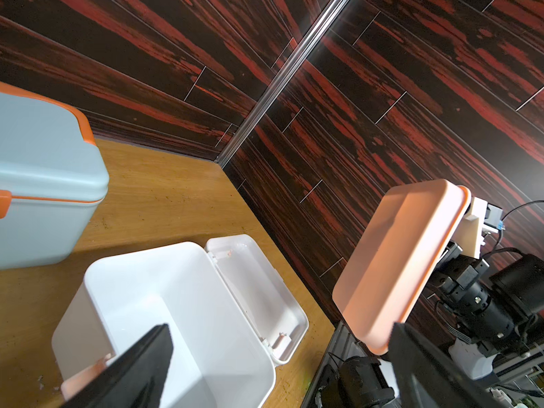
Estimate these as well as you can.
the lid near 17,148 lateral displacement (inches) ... left: 10.0
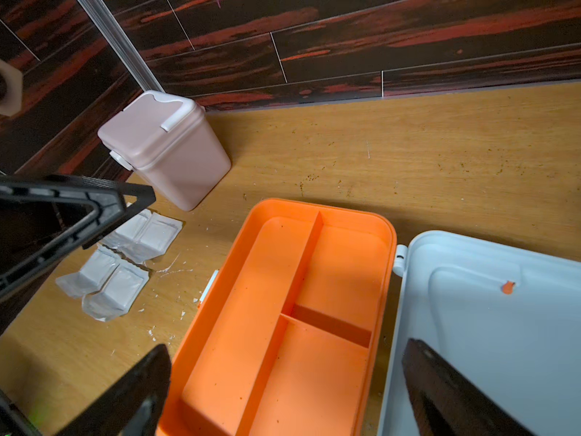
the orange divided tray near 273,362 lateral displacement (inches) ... left: 0.4
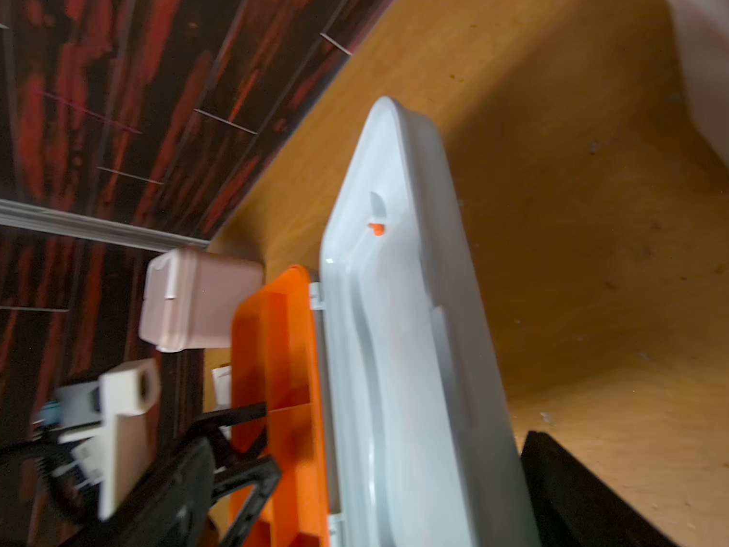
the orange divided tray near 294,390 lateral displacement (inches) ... left: 2.5
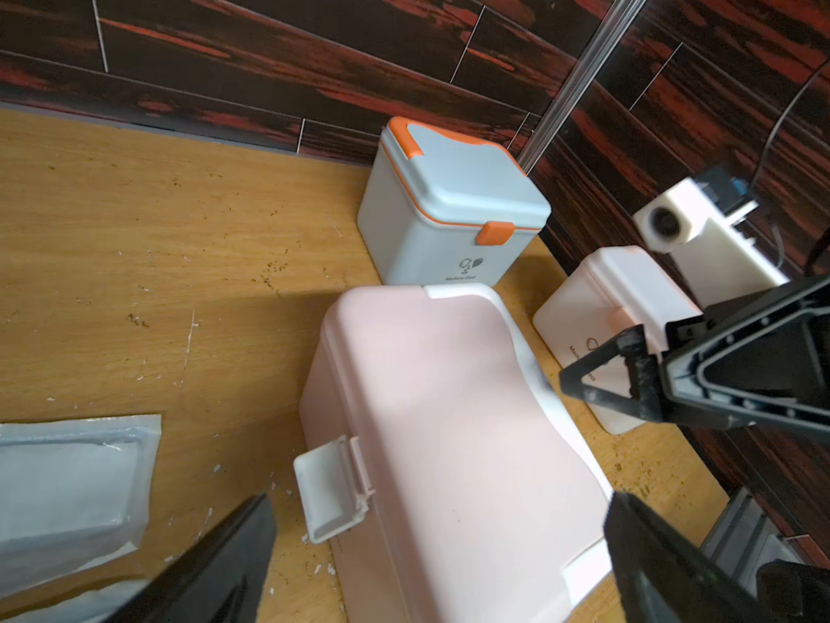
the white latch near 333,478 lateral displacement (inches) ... left: 2.3
